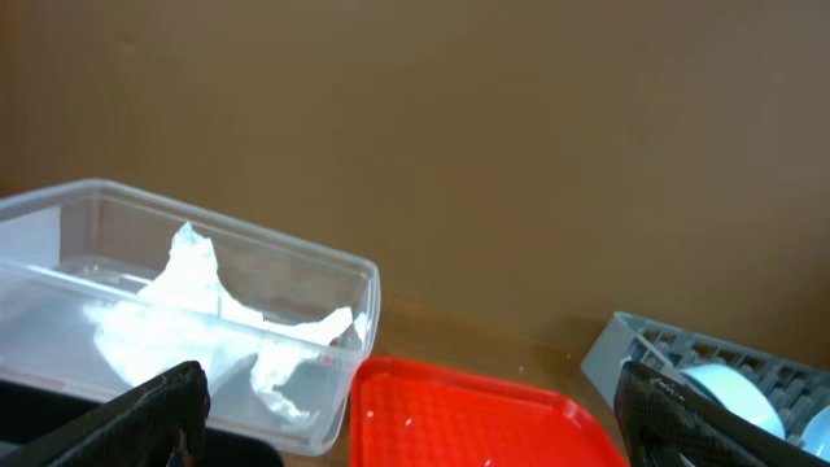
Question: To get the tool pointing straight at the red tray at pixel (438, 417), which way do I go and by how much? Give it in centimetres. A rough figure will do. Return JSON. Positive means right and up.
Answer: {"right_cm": 2, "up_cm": -28}

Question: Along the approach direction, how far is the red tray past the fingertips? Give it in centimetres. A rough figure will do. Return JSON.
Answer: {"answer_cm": 23}

